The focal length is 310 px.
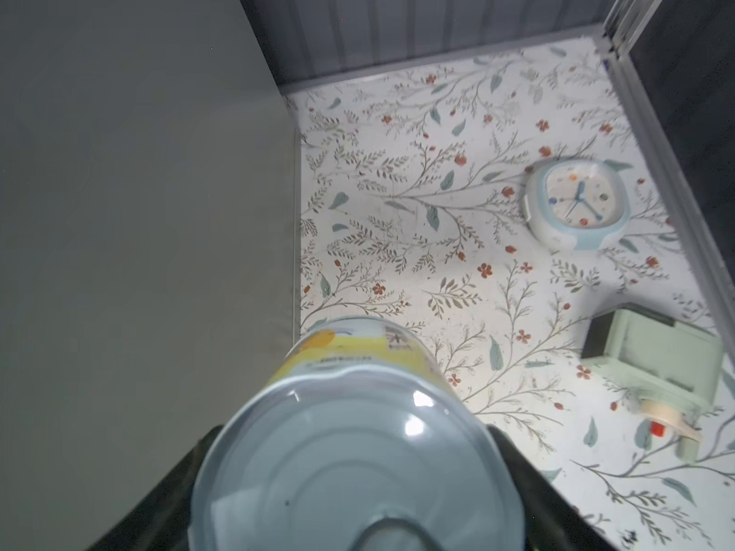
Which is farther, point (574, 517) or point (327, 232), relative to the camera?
point (327, 232)

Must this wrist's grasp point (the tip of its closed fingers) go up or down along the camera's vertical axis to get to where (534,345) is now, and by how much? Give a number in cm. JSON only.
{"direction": "down", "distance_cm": 2.2}

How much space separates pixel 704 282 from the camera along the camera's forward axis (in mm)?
348

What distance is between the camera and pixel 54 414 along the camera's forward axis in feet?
0.358

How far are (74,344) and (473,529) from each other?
151 millimetres

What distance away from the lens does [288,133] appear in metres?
0.419

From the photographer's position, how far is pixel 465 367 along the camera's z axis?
345 millimetres

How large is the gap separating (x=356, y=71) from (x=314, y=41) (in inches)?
3.05

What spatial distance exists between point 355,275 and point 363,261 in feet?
0.068

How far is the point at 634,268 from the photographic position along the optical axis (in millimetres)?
354

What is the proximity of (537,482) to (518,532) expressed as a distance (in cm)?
1.1

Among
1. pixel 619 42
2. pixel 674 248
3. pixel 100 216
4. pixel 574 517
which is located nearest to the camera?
pixel 574 517

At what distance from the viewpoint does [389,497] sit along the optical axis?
0.077m

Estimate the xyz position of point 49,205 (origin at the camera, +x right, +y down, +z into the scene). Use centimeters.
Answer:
(-12.0, -2.5, 11.1)

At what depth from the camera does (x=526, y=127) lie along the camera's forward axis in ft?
1.398

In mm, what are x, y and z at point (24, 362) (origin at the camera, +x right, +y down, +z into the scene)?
(-116, 27, 100)

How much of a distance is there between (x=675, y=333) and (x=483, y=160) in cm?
26.2

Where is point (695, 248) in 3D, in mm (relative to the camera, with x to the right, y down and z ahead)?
(371, -30, 366)

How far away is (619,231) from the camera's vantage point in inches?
13.21

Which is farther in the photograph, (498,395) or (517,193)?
(517,193)

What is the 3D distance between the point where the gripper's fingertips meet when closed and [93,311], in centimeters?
12.2

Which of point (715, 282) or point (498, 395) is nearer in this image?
point (498, 395)

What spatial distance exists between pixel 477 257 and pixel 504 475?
12.88 inches

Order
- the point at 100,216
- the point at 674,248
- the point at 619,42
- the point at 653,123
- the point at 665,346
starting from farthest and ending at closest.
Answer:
1. the point at 619,42
2. the point at 653,123
3. the point at 674,248
4. the point at 665,346
5. the point at 100,216

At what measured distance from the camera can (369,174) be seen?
0.437 meters

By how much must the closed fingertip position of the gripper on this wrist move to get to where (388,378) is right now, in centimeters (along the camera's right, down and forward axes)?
(1.0, -2.5, -1.9)

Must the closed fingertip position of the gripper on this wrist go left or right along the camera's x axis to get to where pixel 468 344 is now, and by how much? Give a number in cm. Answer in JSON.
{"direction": "right", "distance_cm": 11.6}
